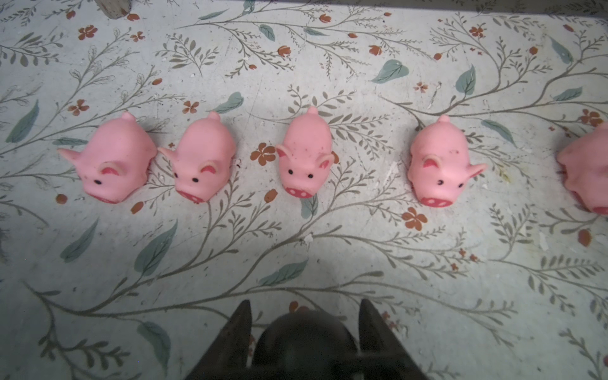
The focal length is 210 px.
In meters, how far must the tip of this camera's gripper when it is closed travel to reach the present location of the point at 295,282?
0.03

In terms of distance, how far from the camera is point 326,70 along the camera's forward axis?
17.4 centimetres

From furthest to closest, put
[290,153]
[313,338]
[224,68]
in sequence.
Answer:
[224,68]
[290,153]
[313,338]

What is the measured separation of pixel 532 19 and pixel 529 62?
5.6 cm

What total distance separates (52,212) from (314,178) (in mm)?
164

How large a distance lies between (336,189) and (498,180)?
0.11 m

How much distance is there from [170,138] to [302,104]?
9.8 centimetres

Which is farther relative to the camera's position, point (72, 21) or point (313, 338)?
point (72, 21)

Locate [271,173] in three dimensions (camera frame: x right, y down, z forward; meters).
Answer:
(-0.022, -0.010, 0.142)

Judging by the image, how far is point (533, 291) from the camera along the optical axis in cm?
11.9

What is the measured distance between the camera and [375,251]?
0.13 m

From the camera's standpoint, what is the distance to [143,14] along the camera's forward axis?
19.5 centimetres

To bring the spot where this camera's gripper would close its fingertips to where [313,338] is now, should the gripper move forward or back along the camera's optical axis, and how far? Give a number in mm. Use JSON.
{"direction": "back", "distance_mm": 26}

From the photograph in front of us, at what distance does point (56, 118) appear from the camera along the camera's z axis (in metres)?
0.16

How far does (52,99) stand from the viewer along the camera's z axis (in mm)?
162

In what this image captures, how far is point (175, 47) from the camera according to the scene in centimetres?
18.1

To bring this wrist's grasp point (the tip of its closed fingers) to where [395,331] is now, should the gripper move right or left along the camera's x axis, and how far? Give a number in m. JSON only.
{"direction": "right", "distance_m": 0.048}

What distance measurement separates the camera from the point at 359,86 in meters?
0.17

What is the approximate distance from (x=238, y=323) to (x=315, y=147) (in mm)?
85

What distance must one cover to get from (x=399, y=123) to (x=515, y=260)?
0.10 metres

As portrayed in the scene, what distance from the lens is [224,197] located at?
0.14 meters

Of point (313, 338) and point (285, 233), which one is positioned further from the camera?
point (285, 233)

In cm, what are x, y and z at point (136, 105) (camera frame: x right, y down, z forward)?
(-12.6, -5.9, 16.0)

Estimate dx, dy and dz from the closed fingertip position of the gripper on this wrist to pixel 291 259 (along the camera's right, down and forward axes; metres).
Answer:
(-0.007, -0.013, 0.030)

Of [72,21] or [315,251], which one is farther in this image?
[72,21]

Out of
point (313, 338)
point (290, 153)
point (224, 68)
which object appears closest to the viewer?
point (313, 338)

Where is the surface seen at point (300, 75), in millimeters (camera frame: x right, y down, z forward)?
(-3, -86, 171)
